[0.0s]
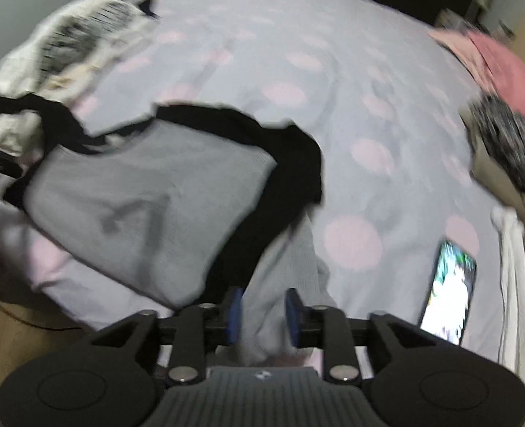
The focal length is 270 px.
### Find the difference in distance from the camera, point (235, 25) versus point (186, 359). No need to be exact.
It's 55 cm farther away.

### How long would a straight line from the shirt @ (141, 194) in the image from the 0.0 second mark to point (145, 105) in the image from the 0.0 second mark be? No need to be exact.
Roughly 19 cm in a straight line.

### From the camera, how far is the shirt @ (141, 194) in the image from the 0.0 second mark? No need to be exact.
It's roughly 29 cm from the lens.

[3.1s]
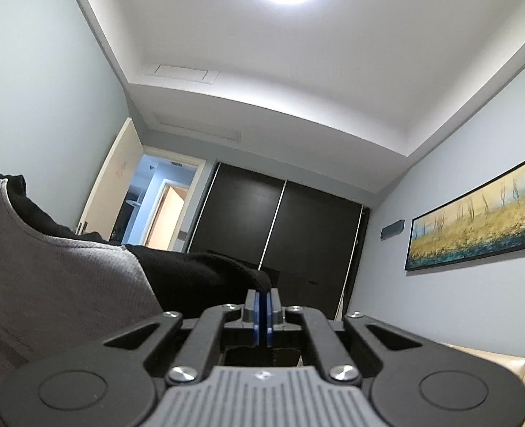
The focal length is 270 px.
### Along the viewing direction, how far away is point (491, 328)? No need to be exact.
79 cm or so.

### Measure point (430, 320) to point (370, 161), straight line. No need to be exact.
It's about 165 cm.

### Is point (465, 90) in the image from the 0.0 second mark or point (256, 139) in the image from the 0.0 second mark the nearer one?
Point (256, 139) in the image from the 0.0 second mark is the nearer one.

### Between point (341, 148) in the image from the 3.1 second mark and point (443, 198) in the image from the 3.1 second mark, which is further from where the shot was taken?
Point (341, 148) in the image from the 3.1 second mark.

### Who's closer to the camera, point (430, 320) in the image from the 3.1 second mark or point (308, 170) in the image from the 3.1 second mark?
It's point (430, 320) in the image from the 3.1 second mark.

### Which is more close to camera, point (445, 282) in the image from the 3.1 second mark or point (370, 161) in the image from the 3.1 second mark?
Point (445, 282) in the image from the 3.1 second mark is the nearer one.

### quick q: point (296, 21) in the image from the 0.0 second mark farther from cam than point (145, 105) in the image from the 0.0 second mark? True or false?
True

